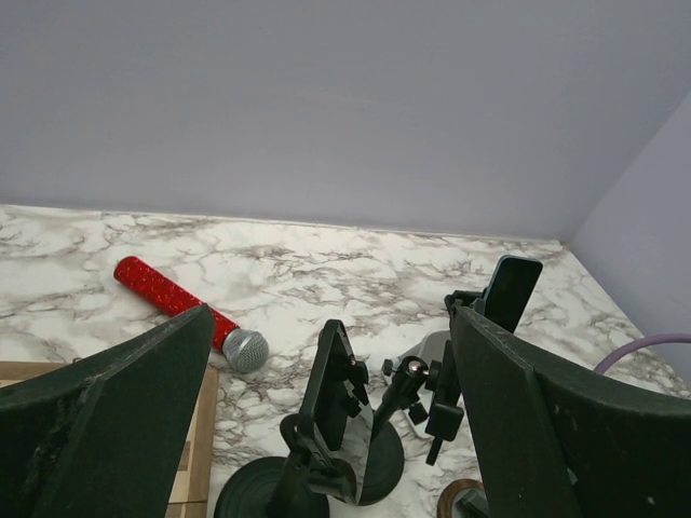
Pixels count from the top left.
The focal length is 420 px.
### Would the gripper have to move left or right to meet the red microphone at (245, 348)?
left

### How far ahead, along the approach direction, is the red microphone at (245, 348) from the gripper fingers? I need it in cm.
16.2

